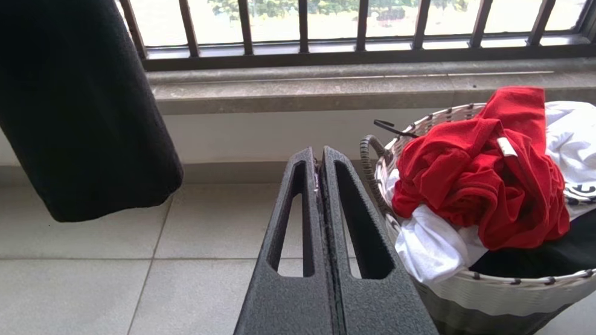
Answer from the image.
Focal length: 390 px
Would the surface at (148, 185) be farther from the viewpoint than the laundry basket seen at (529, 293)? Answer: no
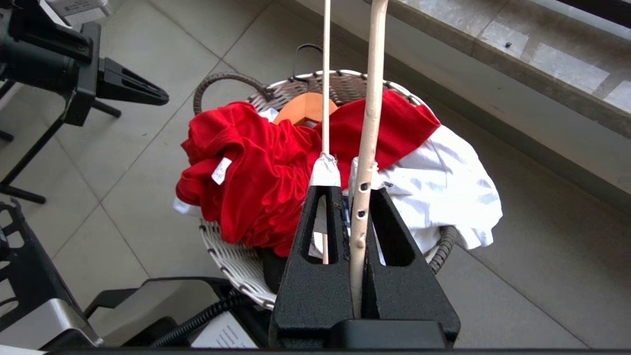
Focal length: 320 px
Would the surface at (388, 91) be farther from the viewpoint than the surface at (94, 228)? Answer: no
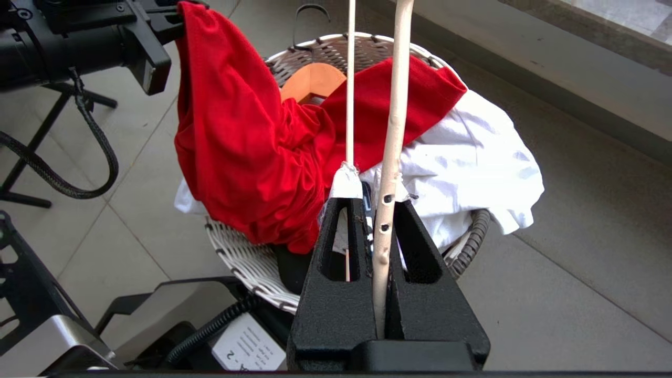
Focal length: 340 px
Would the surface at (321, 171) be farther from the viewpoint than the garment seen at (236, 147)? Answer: yes
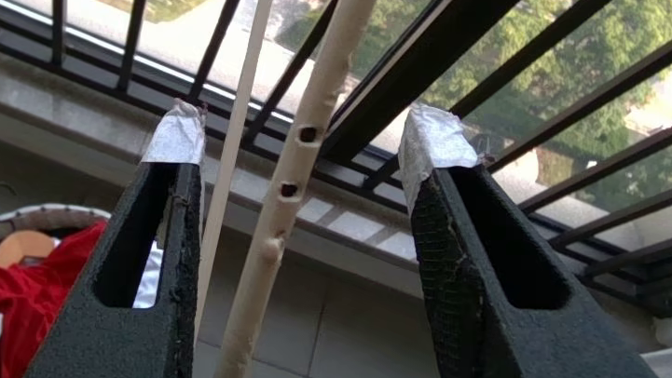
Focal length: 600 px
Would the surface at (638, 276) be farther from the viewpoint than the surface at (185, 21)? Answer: yes
